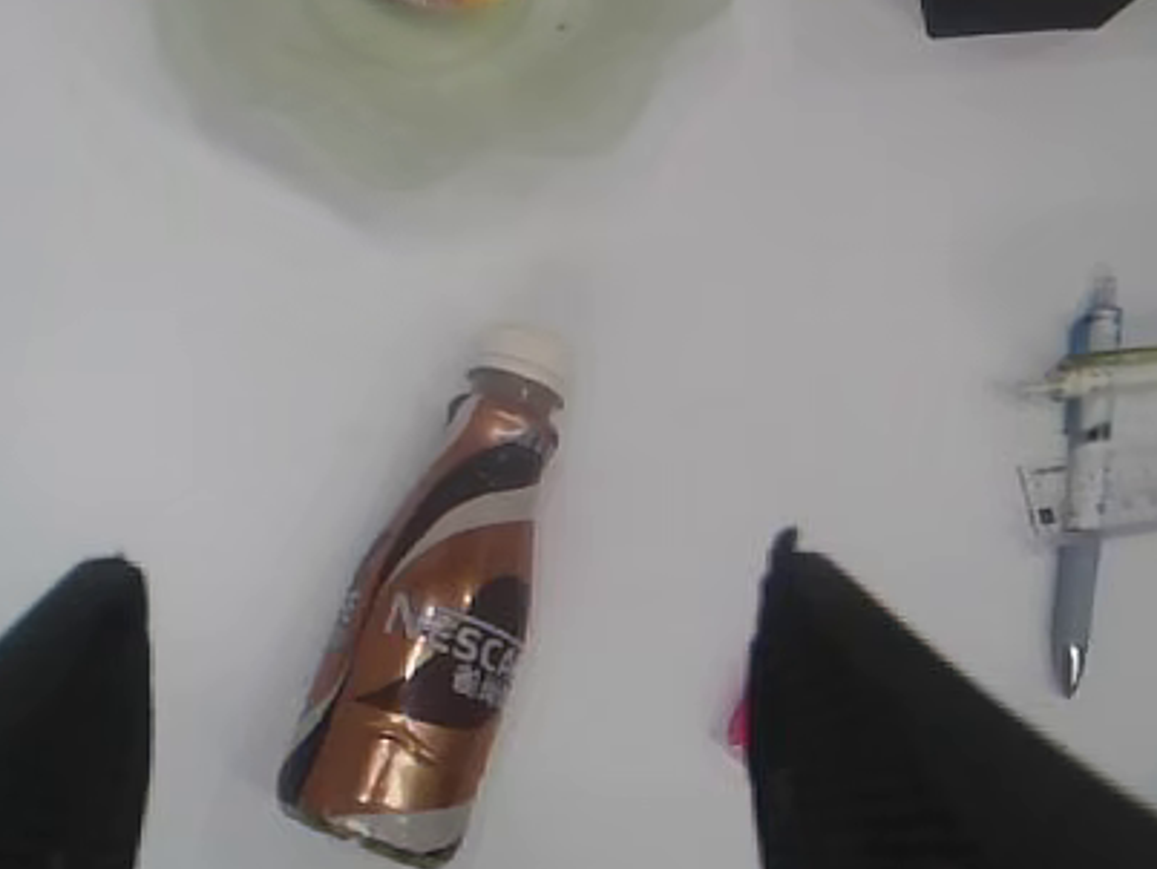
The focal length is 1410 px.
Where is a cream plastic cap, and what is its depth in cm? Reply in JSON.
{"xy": [528, 352], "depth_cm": 45.5}
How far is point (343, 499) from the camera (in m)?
0.478
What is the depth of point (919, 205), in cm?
52.5
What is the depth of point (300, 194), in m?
0.507
